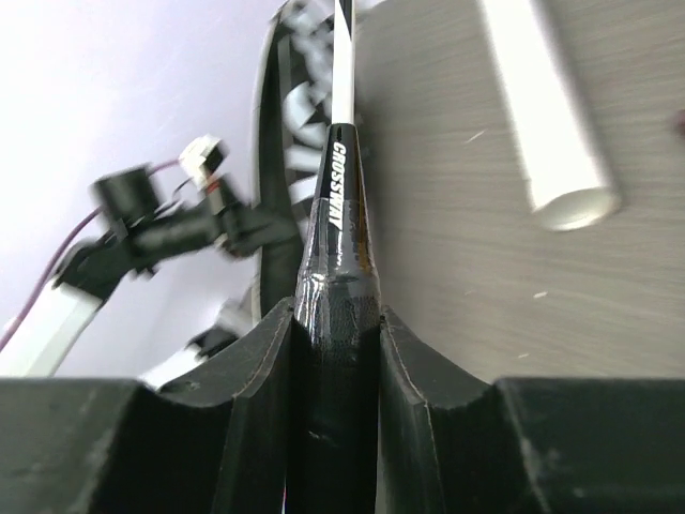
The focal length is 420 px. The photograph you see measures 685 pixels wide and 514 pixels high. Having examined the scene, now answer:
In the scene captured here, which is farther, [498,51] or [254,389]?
[498,51]

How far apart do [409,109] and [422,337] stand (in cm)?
36.2

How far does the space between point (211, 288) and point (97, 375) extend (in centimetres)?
27.2

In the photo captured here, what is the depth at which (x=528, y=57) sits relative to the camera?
0.441 m

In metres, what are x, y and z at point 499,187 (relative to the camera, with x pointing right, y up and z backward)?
(0.179, 0.079, -0.482)

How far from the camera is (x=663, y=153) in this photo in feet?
1.203

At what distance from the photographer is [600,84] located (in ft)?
1.413

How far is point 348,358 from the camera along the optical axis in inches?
4.49

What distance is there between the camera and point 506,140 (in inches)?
19.54

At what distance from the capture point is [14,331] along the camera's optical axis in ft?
1.504

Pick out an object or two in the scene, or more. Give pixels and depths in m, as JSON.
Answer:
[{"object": "glossy handle", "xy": [337, 278], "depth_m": 0.120}]

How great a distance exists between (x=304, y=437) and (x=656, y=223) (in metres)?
0.376

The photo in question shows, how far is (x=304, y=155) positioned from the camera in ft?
1.804

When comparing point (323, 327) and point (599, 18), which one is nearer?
point (323, 327)

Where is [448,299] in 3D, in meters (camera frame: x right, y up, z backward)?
(0.121, -0.049, -0.484)

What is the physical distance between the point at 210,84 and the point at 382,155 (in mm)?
413

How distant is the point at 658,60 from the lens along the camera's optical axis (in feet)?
1.298
